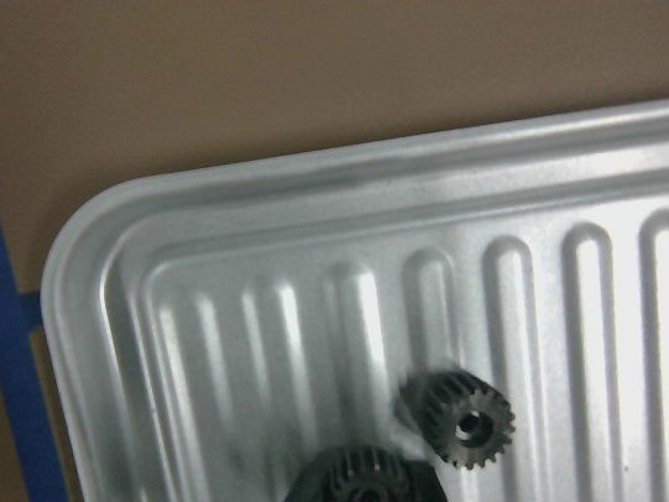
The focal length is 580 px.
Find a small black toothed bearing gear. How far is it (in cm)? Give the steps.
Position in the image: (367, 489)
Opposite edges: (325, 495), (412, 495)
Apparent size = 412 − 325 = 87 px
True size ≈ 2.2 cm
Depth = focal length × true size ÷ apparent size = 580 × 2.2 ÷ 87 = 14.7 cm
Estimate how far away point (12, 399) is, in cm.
15.1
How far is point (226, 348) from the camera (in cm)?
15.0
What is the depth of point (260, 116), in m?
0.142
